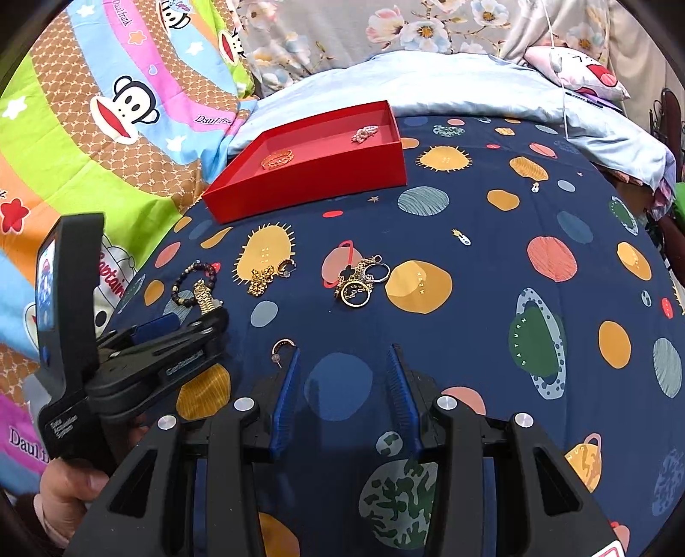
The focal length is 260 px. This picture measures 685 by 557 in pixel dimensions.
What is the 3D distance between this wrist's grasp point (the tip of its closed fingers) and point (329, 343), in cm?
4.3

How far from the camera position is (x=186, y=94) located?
0.52 m

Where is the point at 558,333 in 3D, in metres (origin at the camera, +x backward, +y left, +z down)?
(-0.126, -0.136, 0.029)

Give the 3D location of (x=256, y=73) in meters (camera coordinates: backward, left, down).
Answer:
(-0.845, 0.390, -0.960)

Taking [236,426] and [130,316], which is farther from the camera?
[130,316]

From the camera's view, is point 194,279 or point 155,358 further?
point 194,279

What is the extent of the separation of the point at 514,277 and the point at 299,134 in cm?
43.6

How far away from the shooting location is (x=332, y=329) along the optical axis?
17.7cm

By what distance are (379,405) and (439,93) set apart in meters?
0.57

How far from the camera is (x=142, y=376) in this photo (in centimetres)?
9.4

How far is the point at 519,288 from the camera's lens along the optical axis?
0.507ft

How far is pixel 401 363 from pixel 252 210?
0.26m

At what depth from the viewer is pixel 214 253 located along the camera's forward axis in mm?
276

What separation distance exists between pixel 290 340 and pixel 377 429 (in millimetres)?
85

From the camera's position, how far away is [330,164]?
9.55 inches

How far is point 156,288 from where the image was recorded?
272 mm

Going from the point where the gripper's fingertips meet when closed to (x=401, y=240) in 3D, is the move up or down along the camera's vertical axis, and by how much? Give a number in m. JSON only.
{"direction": "up", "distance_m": 0.075}

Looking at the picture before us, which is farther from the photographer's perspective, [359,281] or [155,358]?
[359,281]

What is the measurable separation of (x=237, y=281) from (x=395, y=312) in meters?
0.15

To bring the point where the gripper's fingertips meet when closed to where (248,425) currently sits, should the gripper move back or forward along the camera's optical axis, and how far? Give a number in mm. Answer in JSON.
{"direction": "back", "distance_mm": 61}

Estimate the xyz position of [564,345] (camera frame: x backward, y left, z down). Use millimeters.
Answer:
(-120, -137, 36)

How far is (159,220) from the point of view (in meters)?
0.38

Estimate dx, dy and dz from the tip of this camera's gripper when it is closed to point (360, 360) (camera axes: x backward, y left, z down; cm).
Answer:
(-2.8, -0.9, 0.7)

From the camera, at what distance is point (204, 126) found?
20.85 inches

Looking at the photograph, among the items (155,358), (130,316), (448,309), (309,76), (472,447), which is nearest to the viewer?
(472,447)

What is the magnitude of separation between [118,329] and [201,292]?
0.16 metres

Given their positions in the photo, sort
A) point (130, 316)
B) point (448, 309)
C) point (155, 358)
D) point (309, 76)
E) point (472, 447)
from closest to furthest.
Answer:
point (472, 447)
point (155, 358)
point (448, 309)
point (130, 316)
point (309, 76)
